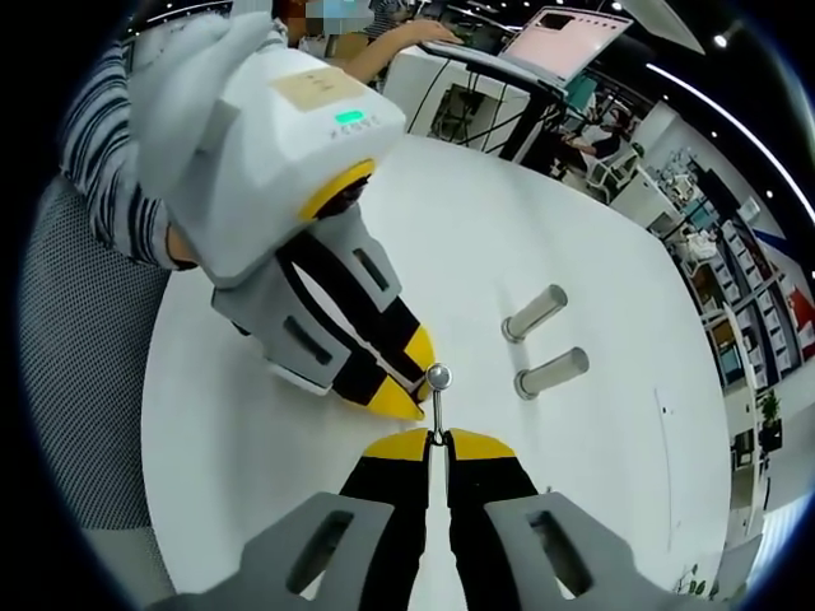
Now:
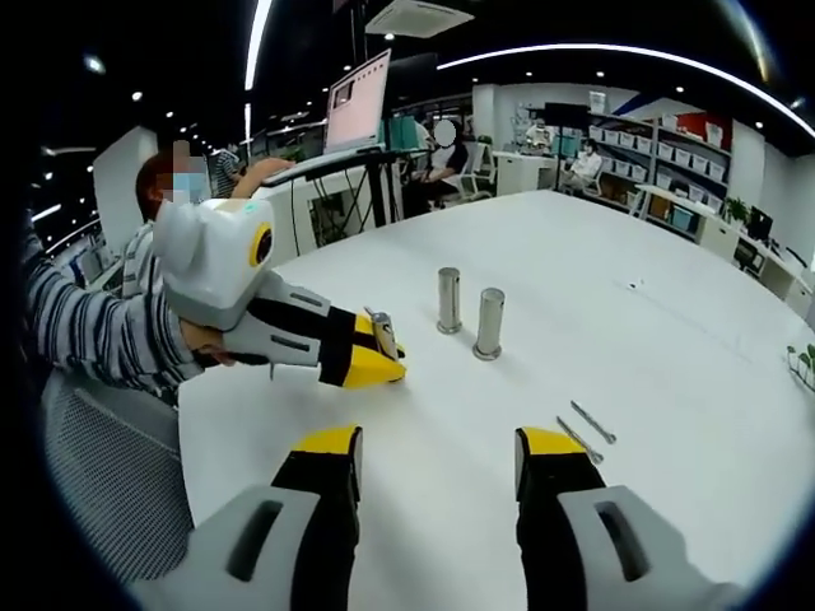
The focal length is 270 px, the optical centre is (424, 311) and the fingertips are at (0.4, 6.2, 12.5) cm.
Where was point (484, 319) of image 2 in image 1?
[553, 367]
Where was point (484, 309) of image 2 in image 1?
[562, 363]
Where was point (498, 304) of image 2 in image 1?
[577, 367]
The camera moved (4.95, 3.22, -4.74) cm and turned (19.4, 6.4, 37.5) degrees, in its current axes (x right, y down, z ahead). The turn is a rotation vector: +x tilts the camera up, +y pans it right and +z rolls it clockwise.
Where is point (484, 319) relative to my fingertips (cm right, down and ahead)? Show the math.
Same point in image 1: (553, 367)
Lens distortion: too large to triangulate
Depth by eye ≈ 21.9 cm
Right of the camera = (x - centre x) · depth / focal length = (484 - 424) · 21.9 / 270 = 4.9 cm
Down from the camera = (y - centre y) · depth / focal length = (319 - 311) · 21.9 / 270 = 0.6 cm
From the fingertips = (right, down, depth) - fingertips = (4.9, 0.6, 21.9) - (0.4, 6.2, 12.5) = (4.5, -5.6, 9.4) cm
Is that point where the fingertips would close? no
